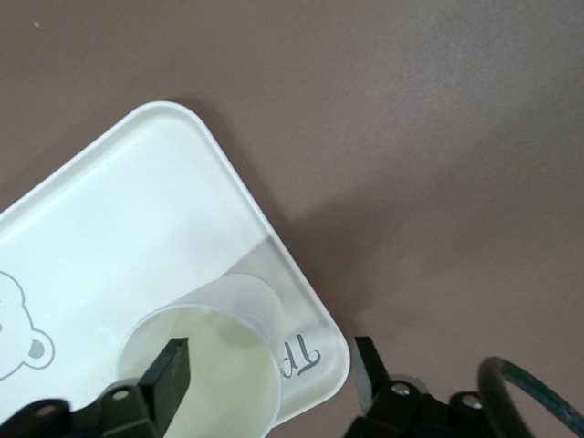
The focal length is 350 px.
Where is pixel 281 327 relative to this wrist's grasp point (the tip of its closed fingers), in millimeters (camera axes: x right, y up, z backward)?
(4, 0, -34)

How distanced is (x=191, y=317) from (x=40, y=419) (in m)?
0.12

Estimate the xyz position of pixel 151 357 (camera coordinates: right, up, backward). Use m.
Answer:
(-0.068, -0.065, -0.166)

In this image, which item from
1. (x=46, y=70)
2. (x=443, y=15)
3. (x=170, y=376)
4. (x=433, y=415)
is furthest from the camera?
(x=46, y=70)

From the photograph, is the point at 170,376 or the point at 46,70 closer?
the point at 170,376

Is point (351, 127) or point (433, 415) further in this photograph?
point (351, 127)

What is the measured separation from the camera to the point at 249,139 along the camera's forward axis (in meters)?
0.22

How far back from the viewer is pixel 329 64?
21.2 cm

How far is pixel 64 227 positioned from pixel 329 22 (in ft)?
0.71

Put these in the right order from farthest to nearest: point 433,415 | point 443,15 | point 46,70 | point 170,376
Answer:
point 46,70, point 443,15, point 170,376, point 433,415

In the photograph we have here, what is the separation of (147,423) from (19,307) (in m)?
0.22

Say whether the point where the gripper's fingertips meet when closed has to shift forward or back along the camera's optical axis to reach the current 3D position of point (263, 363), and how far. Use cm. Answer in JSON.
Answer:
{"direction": "forward", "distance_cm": 3.9}

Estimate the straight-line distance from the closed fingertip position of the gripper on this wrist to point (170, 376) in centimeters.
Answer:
4.8

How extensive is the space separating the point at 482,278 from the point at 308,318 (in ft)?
0.36

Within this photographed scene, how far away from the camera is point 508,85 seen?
0.20 m

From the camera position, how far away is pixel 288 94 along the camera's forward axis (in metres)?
0.22

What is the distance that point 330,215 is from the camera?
22.4 cm

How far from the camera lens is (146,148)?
22.3 centimetres

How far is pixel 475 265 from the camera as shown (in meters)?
0.22

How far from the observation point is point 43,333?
9.74 inches

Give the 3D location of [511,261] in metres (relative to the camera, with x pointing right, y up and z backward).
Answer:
(0.134, -0.025, -0.216)

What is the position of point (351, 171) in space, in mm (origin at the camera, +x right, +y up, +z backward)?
(36, 31, -219)

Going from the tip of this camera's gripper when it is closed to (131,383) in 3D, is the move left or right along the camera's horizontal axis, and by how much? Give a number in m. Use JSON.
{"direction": "left", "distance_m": 0.043}

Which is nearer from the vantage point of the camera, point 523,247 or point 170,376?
point 170,376

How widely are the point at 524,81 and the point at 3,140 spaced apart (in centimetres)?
33.3

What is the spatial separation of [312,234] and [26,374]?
0.23 metres

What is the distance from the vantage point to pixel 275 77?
0.22m
